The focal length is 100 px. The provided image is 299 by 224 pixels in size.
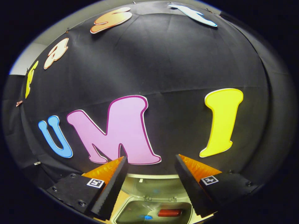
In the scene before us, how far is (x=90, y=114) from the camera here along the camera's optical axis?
301mm

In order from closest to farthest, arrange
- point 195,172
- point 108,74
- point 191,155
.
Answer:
1. point 195,172
2. point 108,74
3. point 191,155

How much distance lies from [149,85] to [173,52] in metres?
0.134

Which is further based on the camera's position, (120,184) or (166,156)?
(166,156)

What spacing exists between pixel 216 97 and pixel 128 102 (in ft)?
0.836

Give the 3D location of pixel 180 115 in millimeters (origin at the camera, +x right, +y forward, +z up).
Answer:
(86, 274, -9)

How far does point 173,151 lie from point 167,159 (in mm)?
52

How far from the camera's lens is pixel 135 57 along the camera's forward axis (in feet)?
0.811

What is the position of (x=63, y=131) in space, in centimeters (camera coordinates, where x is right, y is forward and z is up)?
(-39.9, 33.4, -9.7)

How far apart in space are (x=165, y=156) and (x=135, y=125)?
16.4 cm

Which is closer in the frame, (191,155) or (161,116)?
(161,116)

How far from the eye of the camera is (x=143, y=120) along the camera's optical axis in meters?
0.288

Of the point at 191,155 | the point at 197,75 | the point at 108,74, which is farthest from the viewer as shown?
the point at 191,155

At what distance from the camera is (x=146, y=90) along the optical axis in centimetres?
26.7

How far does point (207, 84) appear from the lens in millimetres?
242

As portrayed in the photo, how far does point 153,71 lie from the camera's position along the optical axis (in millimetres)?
252

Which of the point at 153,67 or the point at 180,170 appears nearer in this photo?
the point at 180,170

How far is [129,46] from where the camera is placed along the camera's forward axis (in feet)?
0.785

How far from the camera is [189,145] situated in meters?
0.300

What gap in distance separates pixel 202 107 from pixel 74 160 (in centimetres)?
72.2

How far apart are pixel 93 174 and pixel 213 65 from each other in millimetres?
372

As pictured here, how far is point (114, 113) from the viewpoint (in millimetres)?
290

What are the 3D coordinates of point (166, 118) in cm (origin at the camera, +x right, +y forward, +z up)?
(4.8, 28.1, -2.2)
